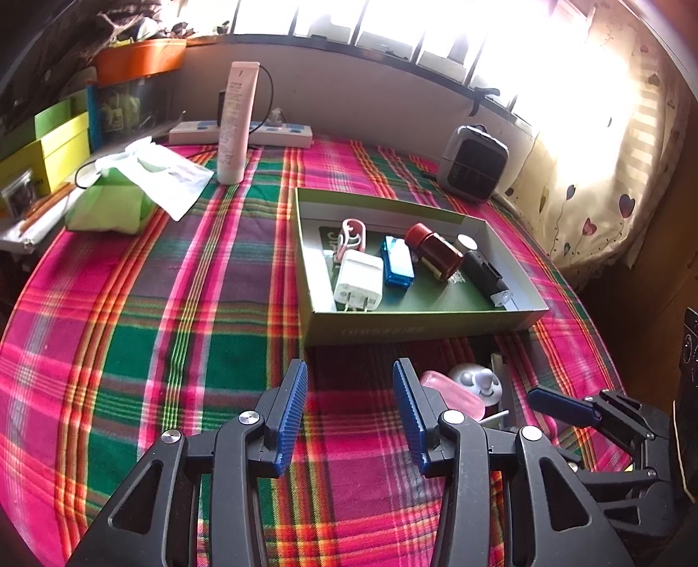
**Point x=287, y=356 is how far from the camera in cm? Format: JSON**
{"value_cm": 16.0}

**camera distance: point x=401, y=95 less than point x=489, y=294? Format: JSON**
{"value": false}

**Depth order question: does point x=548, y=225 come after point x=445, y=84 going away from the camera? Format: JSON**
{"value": true}

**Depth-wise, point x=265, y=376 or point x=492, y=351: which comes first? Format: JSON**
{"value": "point x=265, y=376"}

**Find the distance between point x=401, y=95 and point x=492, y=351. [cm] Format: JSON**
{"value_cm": 55.9}

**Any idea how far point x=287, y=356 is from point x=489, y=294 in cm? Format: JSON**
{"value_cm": 20.4}

